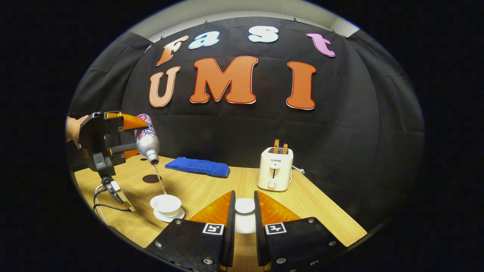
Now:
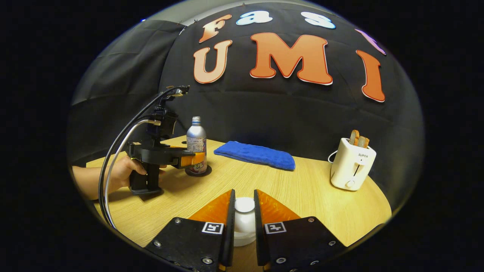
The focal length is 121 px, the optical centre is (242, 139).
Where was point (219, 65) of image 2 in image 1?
[168, 90]
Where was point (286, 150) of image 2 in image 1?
[224, 162]
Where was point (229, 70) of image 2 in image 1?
[175, 95]
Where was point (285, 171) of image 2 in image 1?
[219, 178]
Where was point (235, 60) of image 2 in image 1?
[181, 85]
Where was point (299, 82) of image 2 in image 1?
[228, 104]
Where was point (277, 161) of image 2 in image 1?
[213, 170]
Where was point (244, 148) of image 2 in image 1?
[188, 162]
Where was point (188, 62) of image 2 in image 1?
[146, 85]
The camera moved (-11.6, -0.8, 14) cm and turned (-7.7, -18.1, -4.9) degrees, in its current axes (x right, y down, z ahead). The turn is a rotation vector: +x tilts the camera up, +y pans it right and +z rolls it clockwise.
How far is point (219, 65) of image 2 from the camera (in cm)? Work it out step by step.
In image 1: (168, 90)
Lens distortion: too large to triangulate
Estimated depth ≈ 59.2 cm
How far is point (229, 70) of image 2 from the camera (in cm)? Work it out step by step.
In image 1: (175, 95)
Lens distortion: too large to triangulate
Estimated depth ≈ 57.7 cm
